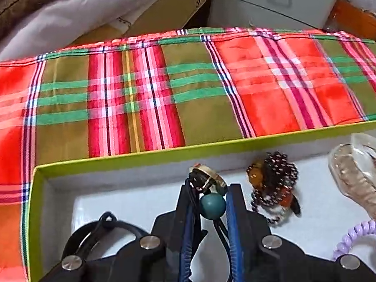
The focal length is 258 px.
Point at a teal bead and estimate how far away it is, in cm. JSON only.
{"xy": [213, 204], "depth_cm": 10.9}
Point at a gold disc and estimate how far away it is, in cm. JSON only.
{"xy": [207, 175], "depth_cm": 11.8}
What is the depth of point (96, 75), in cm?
19.5
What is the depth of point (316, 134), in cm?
16.4
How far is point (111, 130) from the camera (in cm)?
17.1
